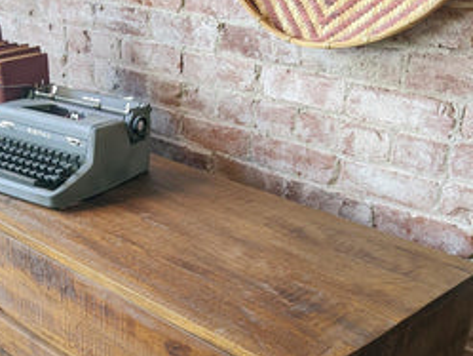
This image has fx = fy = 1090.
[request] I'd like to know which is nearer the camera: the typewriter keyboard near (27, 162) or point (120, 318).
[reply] point (120, 318)
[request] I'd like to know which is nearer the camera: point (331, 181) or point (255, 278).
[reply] point (255, 278)
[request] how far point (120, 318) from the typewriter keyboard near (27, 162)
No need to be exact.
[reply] approx. 39 cm
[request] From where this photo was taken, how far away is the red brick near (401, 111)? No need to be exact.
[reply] approx. 174 cm
